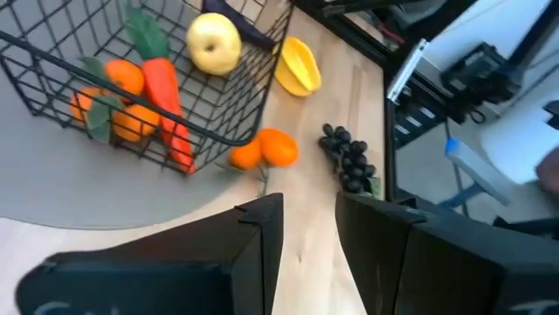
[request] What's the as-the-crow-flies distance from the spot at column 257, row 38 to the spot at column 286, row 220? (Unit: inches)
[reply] My estimate is 12.4 in.
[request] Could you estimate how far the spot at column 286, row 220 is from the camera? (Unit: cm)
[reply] It's about 38.4 cm away.
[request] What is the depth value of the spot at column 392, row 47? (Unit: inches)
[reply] Roughly 32.3 in from the viewpoint.
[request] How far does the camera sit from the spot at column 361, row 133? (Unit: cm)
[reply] Roughly 57.7 cm from the viewpoint.
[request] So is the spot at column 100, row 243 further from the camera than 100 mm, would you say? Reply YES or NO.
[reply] YES
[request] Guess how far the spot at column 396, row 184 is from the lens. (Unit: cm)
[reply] That's 54.7 cm.
